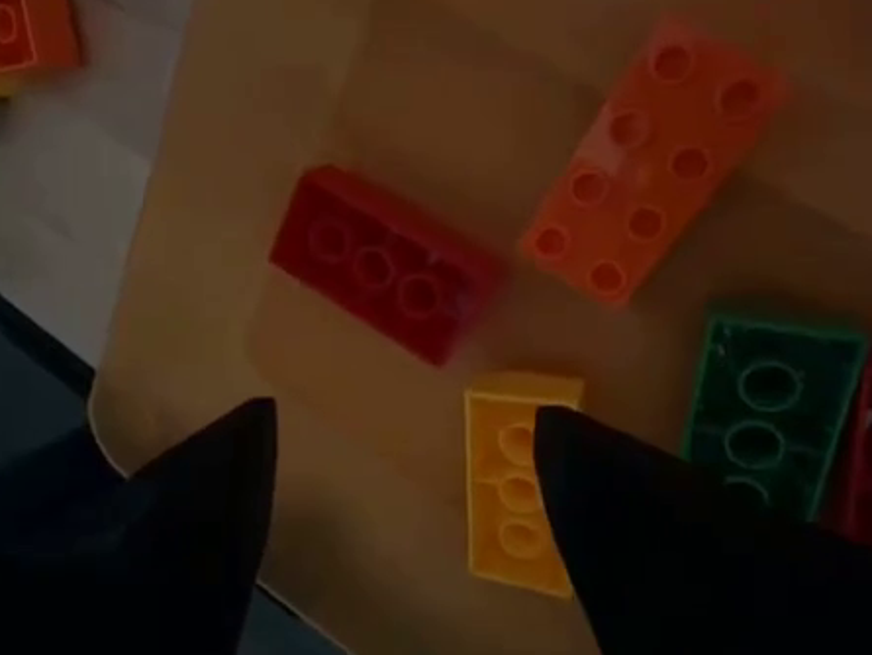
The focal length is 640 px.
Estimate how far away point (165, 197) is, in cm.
17.4
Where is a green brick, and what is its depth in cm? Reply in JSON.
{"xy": [780, 367], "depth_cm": 15.0}
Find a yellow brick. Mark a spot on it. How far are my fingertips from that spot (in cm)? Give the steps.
Where the fingertips would meet: pixel (414, 421), depth ≈ 10.9 cm
Yellow brick: pixel (514, 557), depth ≈ 20.0 cm
Forward = object depth − fingertip depth = 20.0 − 10.9 = 9.1 cm
Right of the fingertips ≈ 4.0 cm
Down from the fingertips ≈ 5.9 cm
Distance = √(forward² + right² + down²) = √(9.1² + 4.0² + 5.9²) = 11.6 cm
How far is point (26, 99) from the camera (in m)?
0.26
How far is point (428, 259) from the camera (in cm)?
18.2
